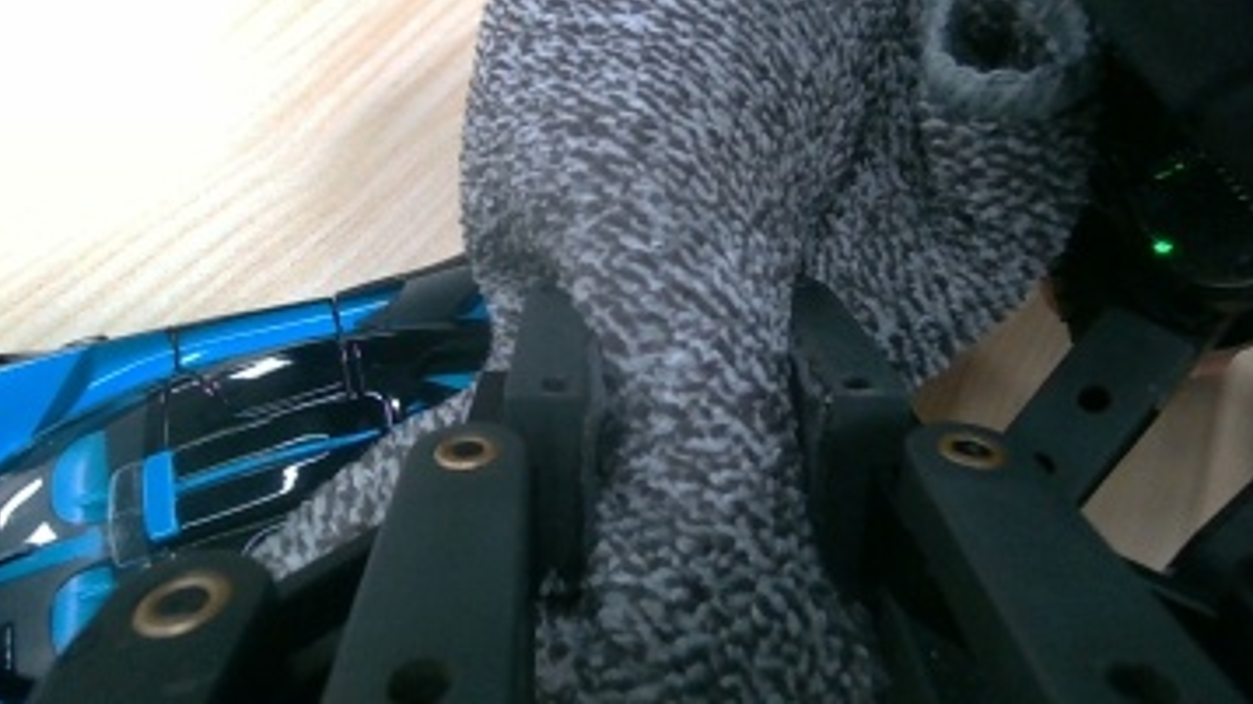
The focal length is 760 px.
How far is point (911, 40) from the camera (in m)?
0.099
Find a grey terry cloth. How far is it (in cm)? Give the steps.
Position in the image: (782, 92)
Endpoints: (481, 281), (1030, 281)
Size in pixels = 1030 - 481 = 549 px
Real size: about 6.9 cm
Distance = focal length * real size / size in pixels = 760 * 6.9 / 549 = 9.6 cm
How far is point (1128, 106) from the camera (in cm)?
8.3
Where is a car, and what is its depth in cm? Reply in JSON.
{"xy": [89, 457], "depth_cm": 10.8}
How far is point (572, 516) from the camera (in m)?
0.072
